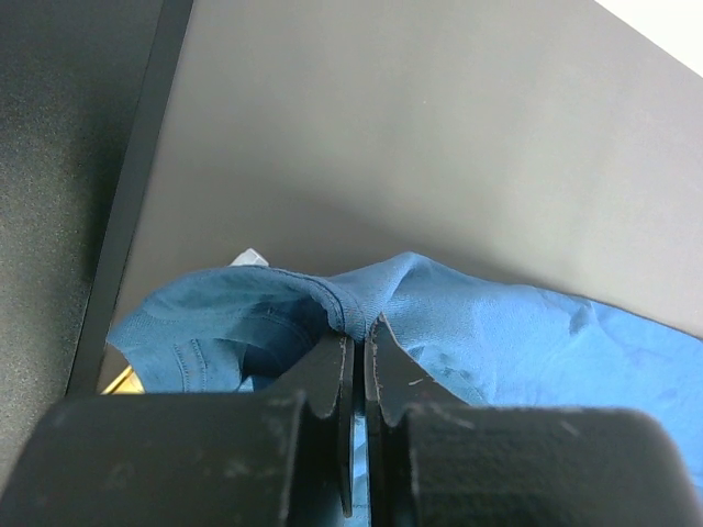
As the crow flies, the surface at 31,329 to the surface at 189,73 is 5 inches.
The surface at 268,130 has a depth from the camera of 8 inches.
The camera's distance to the surface at 189,73 comes out to 7 inches.
